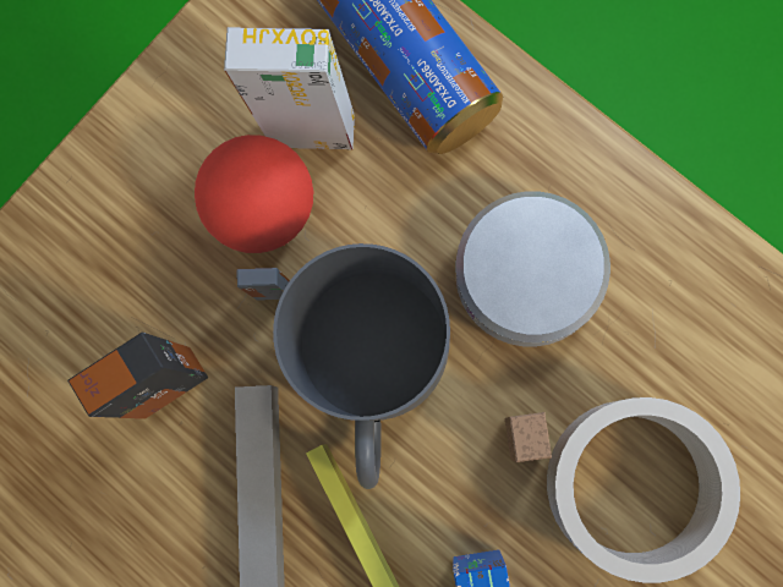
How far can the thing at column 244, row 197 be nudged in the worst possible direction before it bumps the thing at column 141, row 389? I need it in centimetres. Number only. 6.1
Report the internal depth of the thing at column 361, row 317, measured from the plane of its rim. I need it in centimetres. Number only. 8.1
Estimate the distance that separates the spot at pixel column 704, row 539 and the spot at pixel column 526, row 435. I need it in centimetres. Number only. 10.4
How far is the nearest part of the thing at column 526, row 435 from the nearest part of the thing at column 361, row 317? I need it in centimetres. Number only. 4.2
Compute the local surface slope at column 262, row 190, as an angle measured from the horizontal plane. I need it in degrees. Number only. 22
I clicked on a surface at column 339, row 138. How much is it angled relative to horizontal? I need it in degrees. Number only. 90
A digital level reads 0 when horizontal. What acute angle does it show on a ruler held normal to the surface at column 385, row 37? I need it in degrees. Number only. 64
